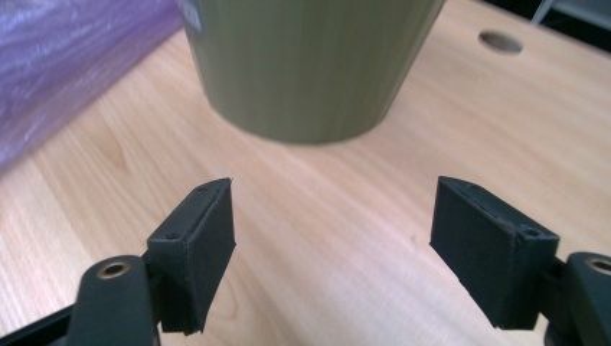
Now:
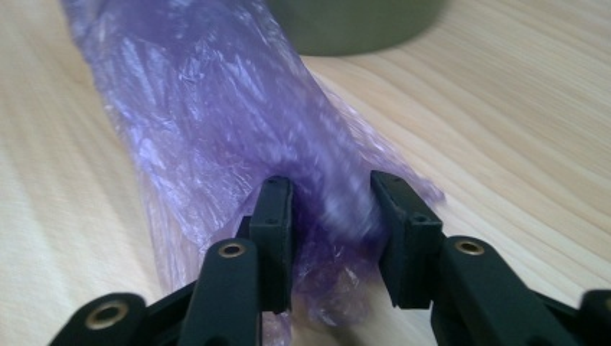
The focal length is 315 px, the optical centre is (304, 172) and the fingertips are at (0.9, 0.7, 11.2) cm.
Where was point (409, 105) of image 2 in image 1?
[366, 186]
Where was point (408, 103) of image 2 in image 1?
[365, 184]
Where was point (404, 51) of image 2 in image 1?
[362, 141]
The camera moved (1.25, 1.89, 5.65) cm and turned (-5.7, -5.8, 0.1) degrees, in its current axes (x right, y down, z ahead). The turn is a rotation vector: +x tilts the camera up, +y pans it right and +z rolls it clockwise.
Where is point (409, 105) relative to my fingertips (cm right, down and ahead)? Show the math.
Match in image 1: (366, 186)
Lens distortion: small
With the camera's turn undone = (366, 186) rotated by (5.7, 5.8, -0.1) degrees = (400, 154)
Parallax in y = 154 - 105 = 49 px
Pixels from centre = 154 - 172 = -18 px
Depth = (focal length * move down - pixels from centre * move ahead) / parallax = (315 * 1.89 - (-18) * 5.65) / 49 = (595.35 - (-101.7)) / 49 = 697.05 / 49 = 14.2 cm
Right of the camera = (x - centre x) * depth / focal length = (409 - 304) * 14.2 / 315 = 4.7 cm
Down from the camera = (y - centre y) * depth / focal length = (105 - 172) * 14.2 / 315 = -3.0 cm
From the fingertips = (right, down, depth) - fingertips = (4.7, -3.0, 14.2) - (0.9, 0.7, 11.2) = (3.8, -3.7, 3.0) cm
Between the fingers? no
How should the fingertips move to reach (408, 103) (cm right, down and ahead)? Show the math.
Match in image 1: (365, 184)
Lens distortion: small
With the camera's turn undone = (365, 184) rotated by (5.7, 5.8, -0.1) degrees = (399, 152)
Parallax in y = 152 - 103 = 49 px
Pixels from centre = 152 - 172 = -20 px
Depth = (focal length * move down - pixels from centre * move ahead) / parallax = (315 * 1.89 - (-20) * 5.65) / 49 = (595.35 - (-113)) / 49 = 708.35 / 49 = 14.5 cm
Right of the camera = (x - centre x) * depth / focal length = (408 - 304) * 14.5 / 315 = 4.8 cm
Down from the camera = (y - centre y) * depth / focal length = (103 - 172) * 14.5 / 315 = -3.2 cm
From the fingertips = (right, down, depth) - fingertips = (4.8, -3.2, 14.5) - (0.9, 0.7, 11.2) = (3.9, -3.9, 3.3) cm
Between the fingers? no
